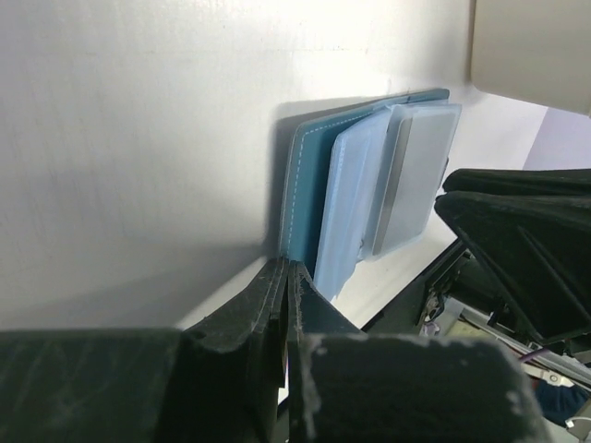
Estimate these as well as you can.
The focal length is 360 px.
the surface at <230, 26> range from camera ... 10.3 centimetres
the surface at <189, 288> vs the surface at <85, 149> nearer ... The surface at <85, 149>
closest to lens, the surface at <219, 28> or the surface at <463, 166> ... The surface at <219, 28>
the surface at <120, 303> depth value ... 11.3 centimetres
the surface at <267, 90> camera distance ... 12.4 centimetres
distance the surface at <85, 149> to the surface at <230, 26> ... 5.3 centimetres
